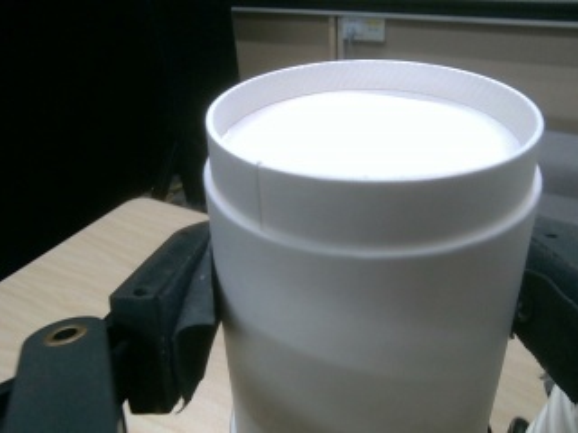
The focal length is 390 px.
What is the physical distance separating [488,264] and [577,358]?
30 mm

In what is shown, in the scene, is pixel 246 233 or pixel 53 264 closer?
pixel 246 233

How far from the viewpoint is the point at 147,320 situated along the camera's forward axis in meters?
0.067

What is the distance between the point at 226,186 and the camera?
0.064 m

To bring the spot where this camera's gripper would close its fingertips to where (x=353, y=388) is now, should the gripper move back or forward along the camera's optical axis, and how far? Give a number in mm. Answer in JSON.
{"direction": "back", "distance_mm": 44}

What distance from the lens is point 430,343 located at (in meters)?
0.063

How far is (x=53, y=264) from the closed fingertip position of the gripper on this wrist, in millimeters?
466

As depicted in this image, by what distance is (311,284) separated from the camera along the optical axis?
5.9 cm

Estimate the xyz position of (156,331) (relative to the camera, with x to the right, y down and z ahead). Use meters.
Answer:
(-0.022, 0.019, 0.068)

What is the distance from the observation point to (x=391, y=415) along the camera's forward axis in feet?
0.228

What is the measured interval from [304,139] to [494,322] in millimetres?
48

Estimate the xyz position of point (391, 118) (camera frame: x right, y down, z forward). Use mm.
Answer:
(21, -20, 80)

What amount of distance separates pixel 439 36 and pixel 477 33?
11.7 cm

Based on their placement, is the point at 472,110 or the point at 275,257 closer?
the point at 275,257

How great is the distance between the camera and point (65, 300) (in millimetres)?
424

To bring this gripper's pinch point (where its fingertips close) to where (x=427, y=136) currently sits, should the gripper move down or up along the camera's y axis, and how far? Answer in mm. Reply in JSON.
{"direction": "up", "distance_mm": 22}

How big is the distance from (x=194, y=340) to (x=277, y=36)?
1.584m

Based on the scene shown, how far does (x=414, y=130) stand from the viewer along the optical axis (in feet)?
0.246

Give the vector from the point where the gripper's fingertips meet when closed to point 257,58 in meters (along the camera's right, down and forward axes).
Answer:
(-0.141, -0.637, 1.468)

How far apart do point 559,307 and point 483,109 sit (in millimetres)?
43

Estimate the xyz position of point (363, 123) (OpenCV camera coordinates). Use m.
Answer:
(0.015, -0.019, 0.079)

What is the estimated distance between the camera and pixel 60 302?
1.383ft

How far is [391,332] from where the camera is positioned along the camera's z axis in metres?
0.061

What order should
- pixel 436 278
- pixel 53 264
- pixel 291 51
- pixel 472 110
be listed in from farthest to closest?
pixel 291 51 → pixel 53 264 → pixel 472 110 → pixel 436 278

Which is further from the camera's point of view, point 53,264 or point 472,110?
point 53,264

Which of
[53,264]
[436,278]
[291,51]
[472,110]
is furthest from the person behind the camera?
[291,51]

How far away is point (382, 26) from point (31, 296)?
1.272 meters
